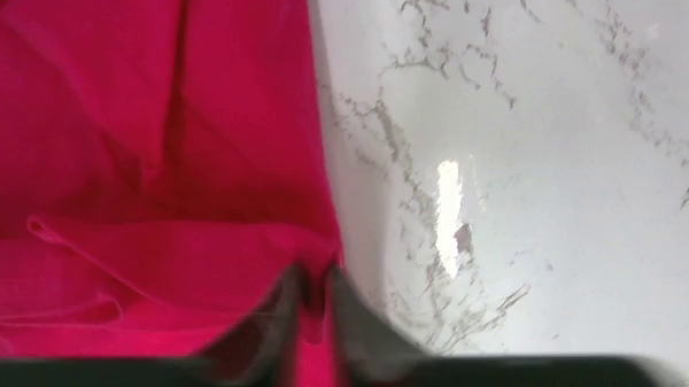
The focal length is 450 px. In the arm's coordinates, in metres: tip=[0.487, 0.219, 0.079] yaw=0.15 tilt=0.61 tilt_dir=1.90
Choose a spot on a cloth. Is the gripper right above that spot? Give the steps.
Cloth: pixel (141, 185)
Spot straight below the gripper: (323, 247)
Offset right in the image ≈ -0.084 m
Offset up in the image ≈ 0.020 m
Image right, in the arm's axes = (cos(yaw), sin(yaw)) = (cos(0.15), sin(0.15)) = (0.989, 0.149)
Image up, in the arm's axes = (-sin(yaw), cos(yaw)) = (-0.149, 0.989)
Move = offset right · image right + offset up · image up = -0.084 · (0.989, 0.149) + 0.020 · (-0.149, 0.989) = (-0.086, 0.007) m
New position = tip + move = (0.487, 0.219) + (-0.086, 0.007) = (0.401, 0.226) m
Length of the move = √((-0.086)² + 0.007²) = 0.086 m
Lined up (within 0.02 m)? 0.086 ≥ 0.02, so no
